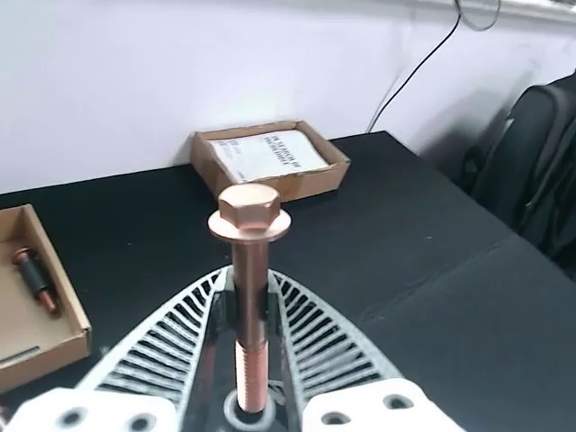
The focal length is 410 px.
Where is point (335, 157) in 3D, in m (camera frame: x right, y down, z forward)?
(0.084, -0.080, 0.610)

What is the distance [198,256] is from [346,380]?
0.377 meters

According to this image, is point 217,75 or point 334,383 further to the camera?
point 217,75

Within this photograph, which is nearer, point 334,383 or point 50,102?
point 334,383

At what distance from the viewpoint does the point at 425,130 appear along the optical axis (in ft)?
2.842

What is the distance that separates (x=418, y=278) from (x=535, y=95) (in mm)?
485

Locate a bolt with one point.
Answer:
(249,217)

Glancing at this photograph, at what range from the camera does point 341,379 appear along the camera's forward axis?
3.22 inches

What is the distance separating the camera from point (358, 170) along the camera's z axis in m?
0.693

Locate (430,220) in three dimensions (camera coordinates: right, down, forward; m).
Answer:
(0.239, 0.015, 0.647)

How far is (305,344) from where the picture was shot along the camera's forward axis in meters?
0.091

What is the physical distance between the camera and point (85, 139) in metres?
0.470

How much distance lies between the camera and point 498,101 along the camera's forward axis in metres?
0.945

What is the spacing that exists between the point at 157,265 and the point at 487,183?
70.7 centimetres

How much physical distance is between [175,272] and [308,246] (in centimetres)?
17.3

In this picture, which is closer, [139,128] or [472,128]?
[139,128]

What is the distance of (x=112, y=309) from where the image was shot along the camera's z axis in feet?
1.203

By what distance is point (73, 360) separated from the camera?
32.3 cm
